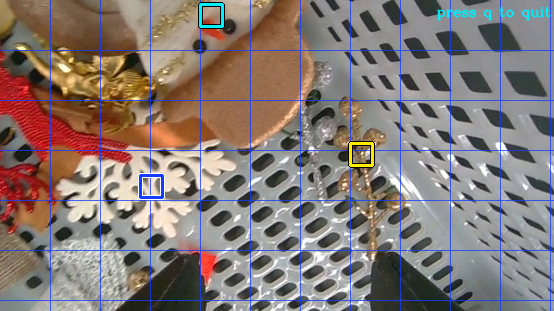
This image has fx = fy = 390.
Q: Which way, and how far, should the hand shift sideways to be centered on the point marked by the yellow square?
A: 2.9cm right
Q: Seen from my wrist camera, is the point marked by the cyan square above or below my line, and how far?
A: 5.1cm up
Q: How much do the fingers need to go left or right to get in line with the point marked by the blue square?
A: 5.8cm left
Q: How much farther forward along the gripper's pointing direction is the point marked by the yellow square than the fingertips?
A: 6.3cm
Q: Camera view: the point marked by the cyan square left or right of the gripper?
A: left
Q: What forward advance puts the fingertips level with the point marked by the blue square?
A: 6.8cm
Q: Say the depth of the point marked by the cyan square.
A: 13.2cm
